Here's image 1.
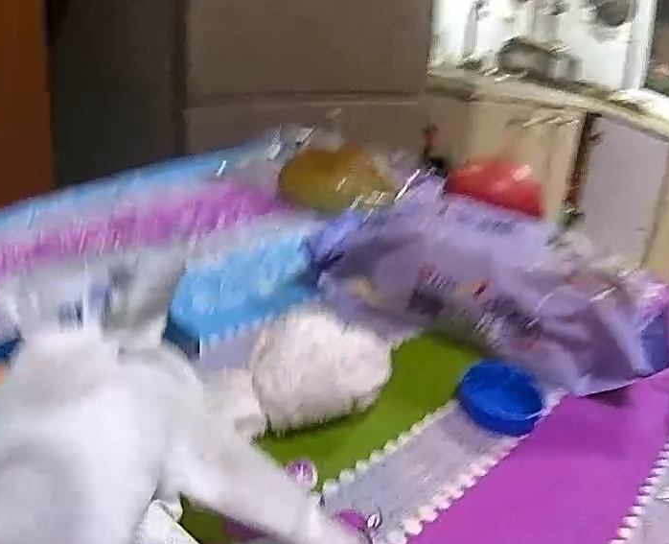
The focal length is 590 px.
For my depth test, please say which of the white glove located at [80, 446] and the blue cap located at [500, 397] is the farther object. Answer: the blue cap
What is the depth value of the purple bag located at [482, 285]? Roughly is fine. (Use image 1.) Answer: It's about 29 cm away.
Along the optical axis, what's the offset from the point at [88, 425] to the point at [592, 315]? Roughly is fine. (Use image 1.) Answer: Depth difference is 15 cm.
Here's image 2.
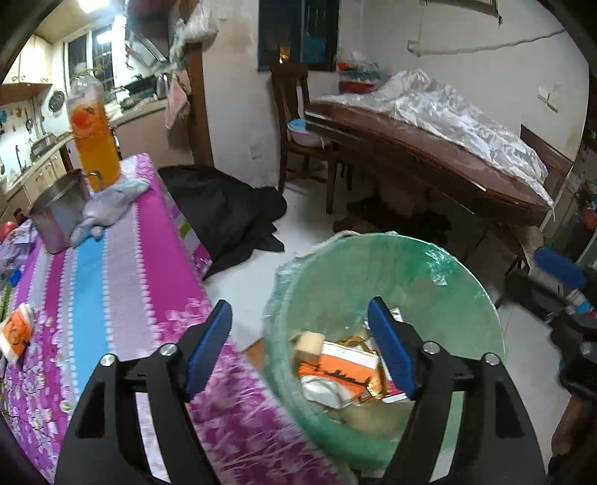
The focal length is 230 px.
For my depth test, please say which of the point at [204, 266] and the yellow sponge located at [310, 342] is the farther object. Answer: The point at [204, 266] is farther.
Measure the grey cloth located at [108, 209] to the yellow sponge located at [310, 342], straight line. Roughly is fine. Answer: They're about 35 cm apart.
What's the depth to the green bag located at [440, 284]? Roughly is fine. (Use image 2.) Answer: Roughly 25 cm.
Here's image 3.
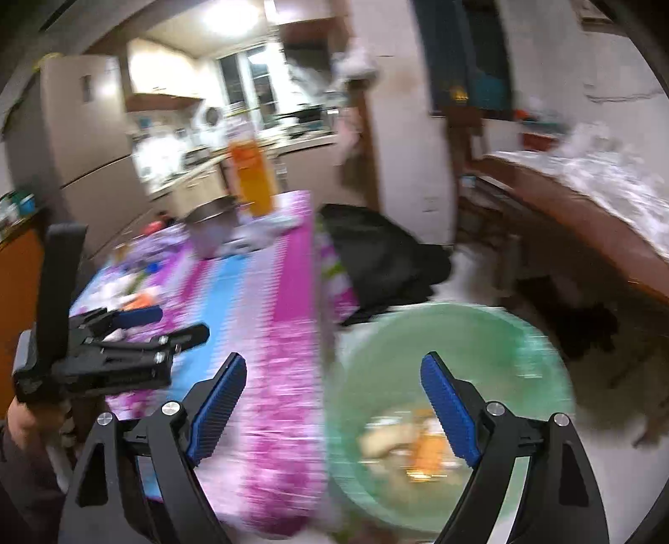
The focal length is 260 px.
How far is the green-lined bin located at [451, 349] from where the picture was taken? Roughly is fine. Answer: Its depth is about 30 cm.
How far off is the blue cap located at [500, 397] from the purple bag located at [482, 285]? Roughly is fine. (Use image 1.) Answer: 6 cm
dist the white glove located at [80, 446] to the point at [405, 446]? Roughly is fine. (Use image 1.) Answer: roughly 15 cm
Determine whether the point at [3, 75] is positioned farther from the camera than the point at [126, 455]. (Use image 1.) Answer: Yes
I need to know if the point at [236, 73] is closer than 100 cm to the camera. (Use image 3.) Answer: No
